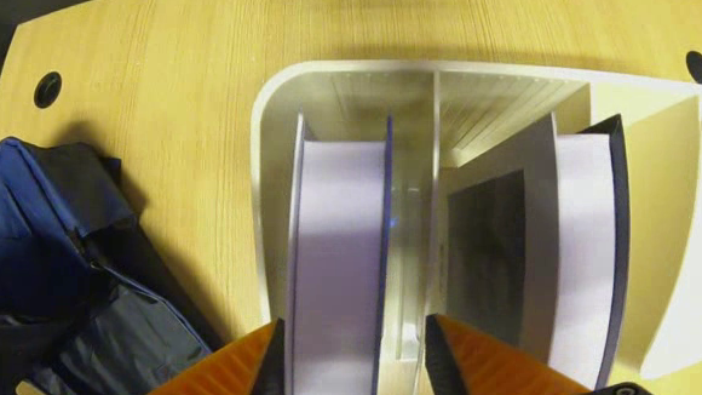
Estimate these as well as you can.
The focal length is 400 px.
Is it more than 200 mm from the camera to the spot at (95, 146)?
yes
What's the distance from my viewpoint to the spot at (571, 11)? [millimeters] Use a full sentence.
From where the picture was taken, the spot at (571, 11) is about 333 mm away.
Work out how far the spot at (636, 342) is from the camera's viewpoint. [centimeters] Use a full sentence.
Seen from the camera, the spot at (636, 342) lies at a depth of 21.3 cm.
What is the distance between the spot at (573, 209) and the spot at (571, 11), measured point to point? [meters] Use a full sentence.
The real-world distance between the spot at (573, 209) and the spot at (571, 11) is approximately 0.350 m.
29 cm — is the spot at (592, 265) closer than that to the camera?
yes
